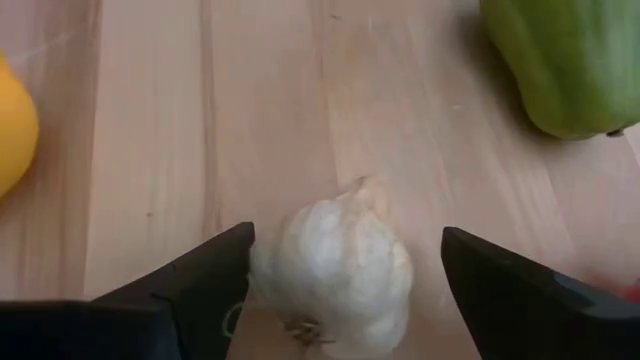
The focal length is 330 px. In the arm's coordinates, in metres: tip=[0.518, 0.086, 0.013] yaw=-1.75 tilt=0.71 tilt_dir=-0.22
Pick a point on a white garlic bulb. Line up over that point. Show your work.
White garlic bulb: pixel (340, 265)
Going straight down, the gripper lands at: (353, 236)
Error right in the picture ≈ -0.006 m
Error up in the picture ≈ -0.011 m
Picture right, in the arm's axes = (cos(yaw), sin(yaw)) = (cos(-1.75), sin(-1.75)) = (-0.178, -0.984)
Picture up, in the arm's axes = (-sin(yaw), cos(yaw)) = (0.984, -0.178)
Move = error right × picture right + error up × picture up = -0.006 × (-0.178, -0.984) + (-0.011) × (0.984, -0.178) = (-0.010, 0.008) m
Target = tip + move = (0.518, 0.086) + (-0.010, 0.008) = (0.508, 0.094) m
Distance to move = √((-0.010)² + 0.008²) = 0.013 m
Lined up before moving (within 0.02 m)? 0.013 < 0.02, so yes
